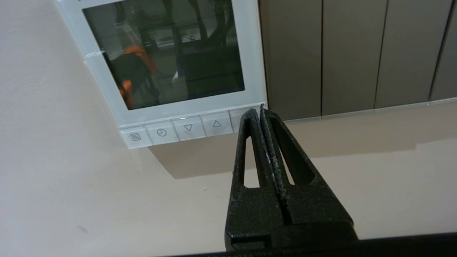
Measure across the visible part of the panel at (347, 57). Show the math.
True span: about 2.8 cm
Edge pixels: (323, 57), (380, 57)
Apparent span = 380 - 323 = 57 px
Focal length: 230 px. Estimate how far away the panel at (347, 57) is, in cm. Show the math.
Depth = focal length * true span / apparent span = 230 * 2.8 / 57 = 11.3 cm
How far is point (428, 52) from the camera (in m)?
0.109
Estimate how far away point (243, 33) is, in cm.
10.1
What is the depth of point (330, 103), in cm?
12.1
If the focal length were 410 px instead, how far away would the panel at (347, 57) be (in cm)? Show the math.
Depth = focal length * true span / apparent span = 410 * 2.8 / 57 = 20.1 cm
